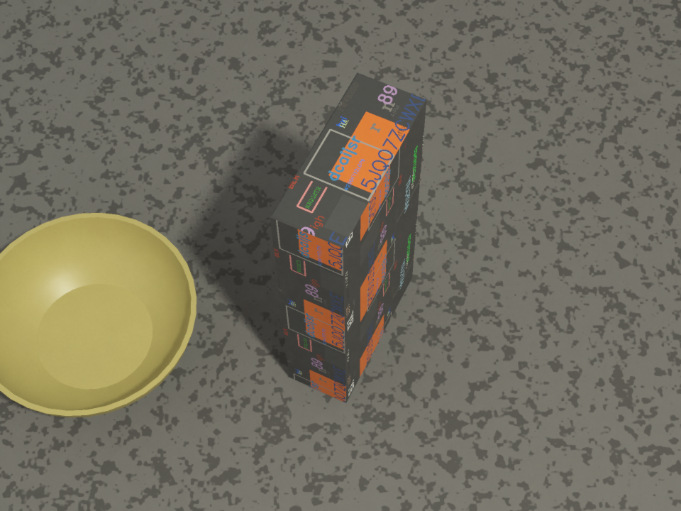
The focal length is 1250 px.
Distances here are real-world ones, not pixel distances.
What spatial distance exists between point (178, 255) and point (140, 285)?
1.55 inches

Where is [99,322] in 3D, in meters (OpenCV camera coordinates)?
(-0.140, 0.039, 0.726)

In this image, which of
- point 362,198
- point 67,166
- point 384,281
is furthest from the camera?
point 67,166

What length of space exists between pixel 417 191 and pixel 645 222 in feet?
0.591

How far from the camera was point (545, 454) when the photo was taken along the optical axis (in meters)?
0.688

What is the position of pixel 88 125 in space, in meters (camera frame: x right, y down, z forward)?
(-0.161, -0.083, 0.798)

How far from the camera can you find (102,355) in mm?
715

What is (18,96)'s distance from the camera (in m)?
0.809

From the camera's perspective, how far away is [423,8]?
33.09 inches

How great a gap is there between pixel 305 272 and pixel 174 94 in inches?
10.46

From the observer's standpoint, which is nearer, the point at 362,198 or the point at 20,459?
the point at 362,198

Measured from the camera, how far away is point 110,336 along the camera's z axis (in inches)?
28.41

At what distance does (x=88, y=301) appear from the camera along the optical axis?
73.2cm

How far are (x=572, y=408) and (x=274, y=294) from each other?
0.183 meters

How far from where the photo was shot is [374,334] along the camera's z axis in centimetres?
69.9

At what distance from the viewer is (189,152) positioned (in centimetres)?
78.7

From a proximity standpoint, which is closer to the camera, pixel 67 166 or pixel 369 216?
pixel 369 216
